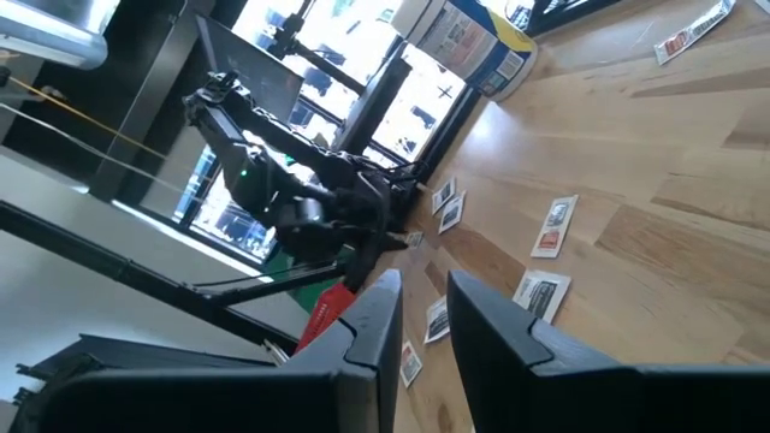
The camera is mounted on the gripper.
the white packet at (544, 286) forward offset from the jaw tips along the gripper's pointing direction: 18.3 centimetres
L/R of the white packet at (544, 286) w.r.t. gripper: right
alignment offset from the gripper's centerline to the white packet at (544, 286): 11.3 centimetres to the right, 10.8 centimetres down
